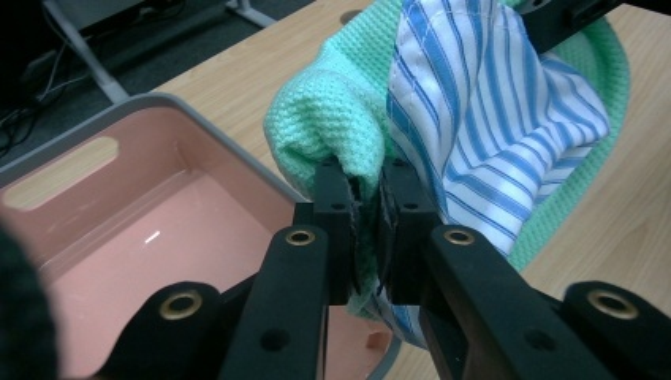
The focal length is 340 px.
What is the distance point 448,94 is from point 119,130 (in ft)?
0.877

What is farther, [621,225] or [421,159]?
[621,225]

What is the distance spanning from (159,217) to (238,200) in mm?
73

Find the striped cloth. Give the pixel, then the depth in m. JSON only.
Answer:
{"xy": [481, 119], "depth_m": 0.110}

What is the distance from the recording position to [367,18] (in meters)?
0.114

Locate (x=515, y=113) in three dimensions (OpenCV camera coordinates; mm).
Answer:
(60, -25, 113)

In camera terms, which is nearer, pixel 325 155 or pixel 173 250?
pixel 325 155

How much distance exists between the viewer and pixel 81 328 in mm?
251

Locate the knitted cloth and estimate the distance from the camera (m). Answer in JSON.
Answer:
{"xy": [333, 119], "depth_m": 0.096}

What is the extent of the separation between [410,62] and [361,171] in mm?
35

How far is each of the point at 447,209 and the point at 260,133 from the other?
11.38 inches

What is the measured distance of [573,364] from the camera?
0.147 ft

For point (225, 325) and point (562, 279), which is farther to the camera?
point (562, 279)

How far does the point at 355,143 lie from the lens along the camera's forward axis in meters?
0.095

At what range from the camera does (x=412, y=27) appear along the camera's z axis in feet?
0.329

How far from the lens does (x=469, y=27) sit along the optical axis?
0.332ft

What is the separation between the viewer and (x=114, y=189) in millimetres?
291

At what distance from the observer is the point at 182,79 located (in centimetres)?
42.6

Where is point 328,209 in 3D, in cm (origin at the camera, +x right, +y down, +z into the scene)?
(-0.1, 0.5, 8.0)
